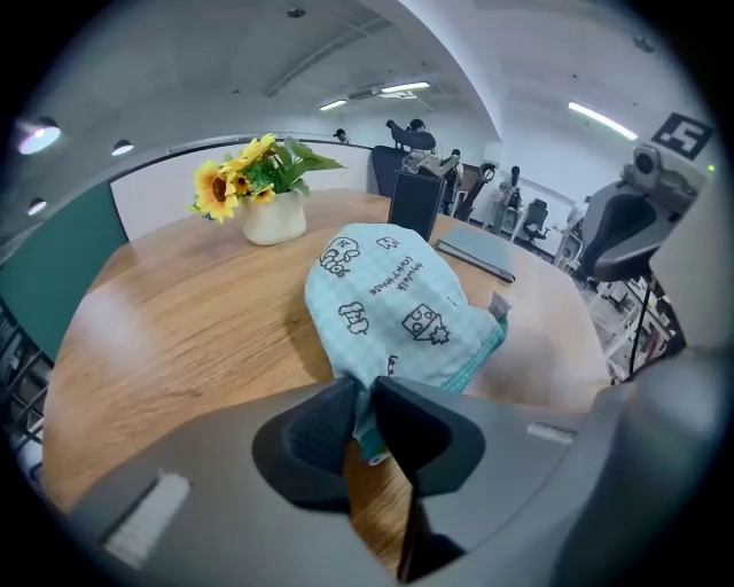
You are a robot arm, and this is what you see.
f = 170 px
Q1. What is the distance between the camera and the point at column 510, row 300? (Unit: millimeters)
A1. 202

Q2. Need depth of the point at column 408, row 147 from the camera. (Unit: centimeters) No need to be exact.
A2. 85

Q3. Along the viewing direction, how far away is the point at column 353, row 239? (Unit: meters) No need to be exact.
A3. 0.15

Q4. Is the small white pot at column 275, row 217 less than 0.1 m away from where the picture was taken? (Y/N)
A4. N

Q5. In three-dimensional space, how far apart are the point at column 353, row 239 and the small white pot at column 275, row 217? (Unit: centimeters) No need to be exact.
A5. 16

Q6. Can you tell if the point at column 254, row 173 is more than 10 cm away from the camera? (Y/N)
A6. Y

